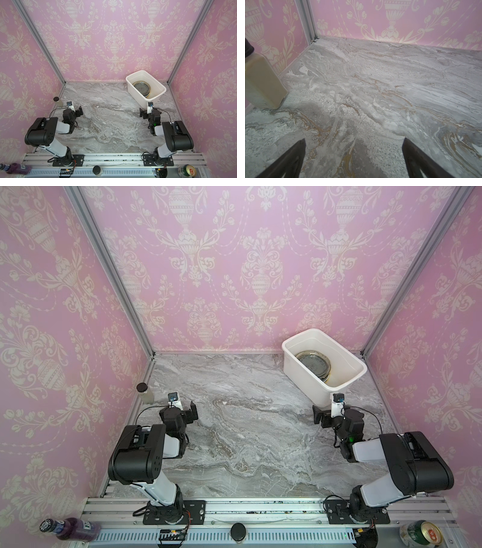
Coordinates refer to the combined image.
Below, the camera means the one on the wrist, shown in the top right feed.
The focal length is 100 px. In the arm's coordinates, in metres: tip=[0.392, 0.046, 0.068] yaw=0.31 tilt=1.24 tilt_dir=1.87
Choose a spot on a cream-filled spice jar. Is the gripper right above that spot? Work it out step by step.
Cream-filled spice jar: at (248, 73)
Spot straight below the gripper: (351, 159)
Offset right in the image ≈ -0.136 m
Offset up in the image ≈ 0.074 m
Image right, in the arm's axes = (cos(yaw), sin(yaw)) = (cos(0.31), sin(0.31)) = (0.952, 0.305)
Image up, in the arm's axes = (-sin(yaw), cos(yaw)) = (-0.305, 0.952)
Move = offset right × image right + offset up × image up = -0.136 × (0.952, 0.305) + 0.074 × (-0.305, 0.952) = (-0.152, 0.029) m
New position = tip + move = (0.392, 0.046) + (-0.152, 0.029) = (0.240, 0.075) m
Length of the move = √((-0.152)² + 0.029²) = 0.155 m
Lined up (within 0.02 m)? 0.155 ≥ 0.02, so no
